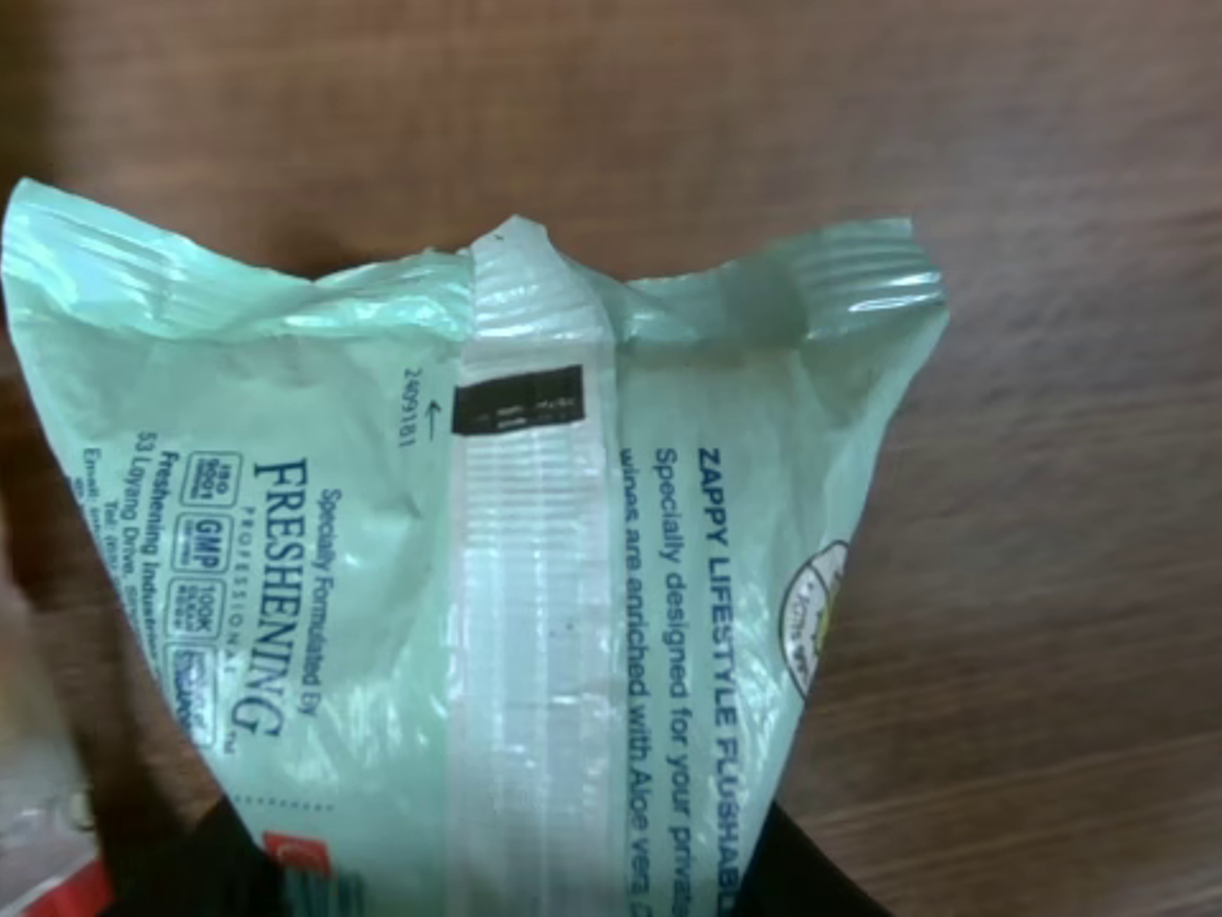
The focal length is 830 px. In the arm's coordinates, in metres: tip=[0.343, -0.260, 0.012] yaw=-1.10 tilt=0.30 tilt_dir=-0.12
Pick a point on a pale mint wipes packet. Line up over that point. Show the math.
Pale mint wipes packet: at (469, 480)
Where the gripper would land: (471, 672)
Gap right in the image ≈ -0.006 m
Gap up in the image ≈ 0.038 m
Image right, in the arm's axes = (cos(yaw), sin(yaw)) = (cos(-1.10), sin(-1.10)) = (0.454, -0.891)
Image up, in the arm's axes = (-sin(yaw), cos(yaw)) = (0.891, 0.454)
Move = gap right * image right + gap up * image up = -0.006 * (0.454, -0.891) + 0.038 * (0.891, 0.454) = (0.031, 0.023) m
Goal = tip + move = (0.343, -0.260) + (0.031, 0.023) = (0.374, -0.237) m
Length of the move = sqrt(0.031^2 + 0.023^2) = 0.039 m
Lined up already (within 0.02 m)? 0.039 >= 0.02, so no
